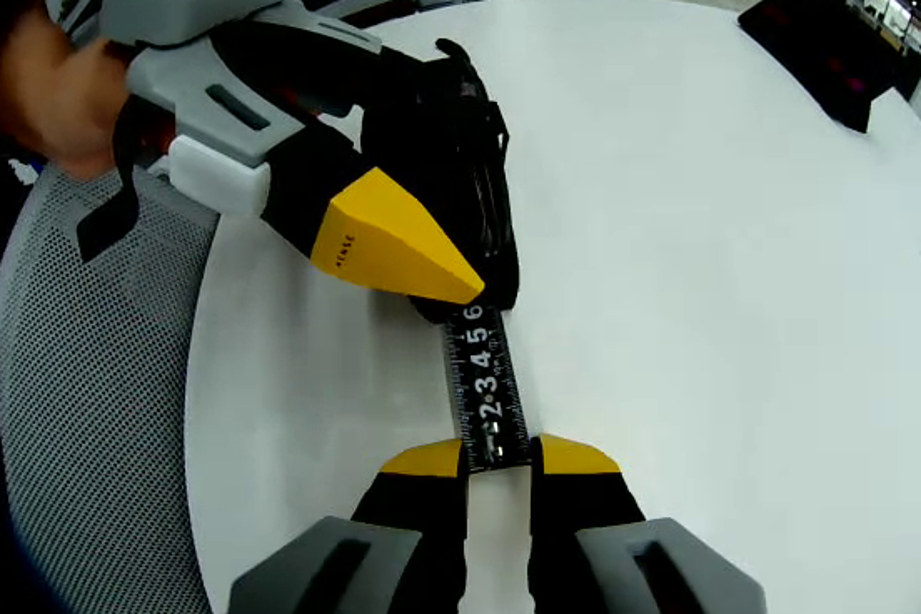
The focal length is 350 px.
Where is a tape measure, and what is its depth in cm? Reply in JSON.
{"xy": [484, 392], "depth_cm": 11.7}
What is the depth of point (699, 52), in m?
0.267
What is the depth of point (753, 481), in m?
0.102
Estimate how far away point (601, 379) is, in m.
0.136
